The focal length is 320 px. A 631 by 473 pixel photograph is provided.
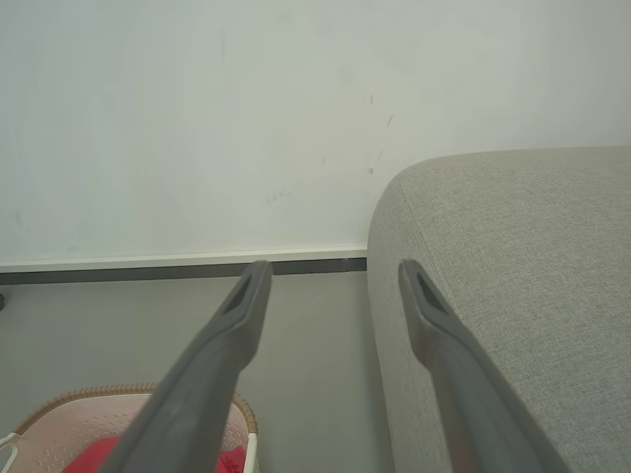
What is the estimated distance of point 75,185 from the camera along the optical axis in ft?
2.201

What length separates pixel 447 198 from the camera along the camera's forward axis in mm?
348

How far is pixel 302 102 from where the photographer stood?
1.835 ft

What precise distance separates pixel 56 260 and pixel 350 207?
2.255 feet

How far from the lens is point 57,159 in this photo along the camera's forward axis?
64.2 cm

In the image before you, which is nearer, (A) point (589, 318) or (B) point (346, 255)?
(A) point (589, 318)

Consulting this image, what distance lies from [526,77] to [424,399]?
0.547m

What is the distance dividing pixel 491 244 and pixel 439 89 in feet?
1.198

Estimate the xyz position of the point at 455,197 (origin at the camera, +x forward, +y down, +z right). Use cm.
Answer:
(34.5, -4.4, 15.5)

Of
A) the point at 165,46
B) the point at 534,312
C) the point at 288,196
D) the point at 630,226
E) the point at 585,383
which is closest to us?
the point at 585,383

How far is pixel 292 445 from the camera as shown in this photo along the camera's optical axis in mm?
465

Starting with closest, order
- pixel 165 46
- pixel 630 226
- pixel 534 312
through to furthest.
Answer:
pixel 534 312 → pixel 630 226 → pixel 165 46

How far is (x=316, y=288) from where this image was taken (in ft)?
2.388

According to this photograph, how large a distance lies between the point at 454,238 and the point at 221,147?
18.34 inches

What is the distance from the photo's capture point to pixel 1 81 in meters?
0.571

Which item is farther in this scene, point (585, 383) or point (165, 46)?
point (165, 46)

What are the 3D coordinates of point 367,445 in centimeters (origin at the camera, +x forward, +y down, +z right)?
(45.1, 31.5, 7.8)

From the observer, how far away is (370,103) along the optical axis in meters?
0.550

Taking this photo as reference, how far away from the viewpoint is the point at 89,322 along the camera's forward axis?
0.705 meters

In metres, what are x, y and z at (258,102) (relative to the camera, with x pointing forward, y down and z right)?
(0.565, -0.225, -0.093)

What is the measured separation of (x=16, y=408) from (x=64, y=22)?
2.101 ft

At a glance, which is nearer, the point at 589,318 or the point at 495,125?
the point at 589,318

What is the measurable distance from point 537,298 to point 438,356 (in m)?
0.193
